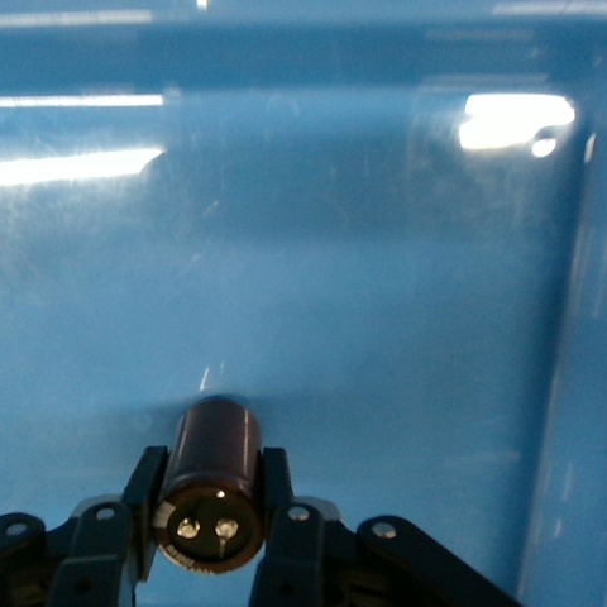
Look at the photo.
The range from the camera to the capacitor is 13 centimetres.
The span of the capacitor from edge to edge is 3 centimetres.
Physically, the capacitor is about 5 centimetres in length.
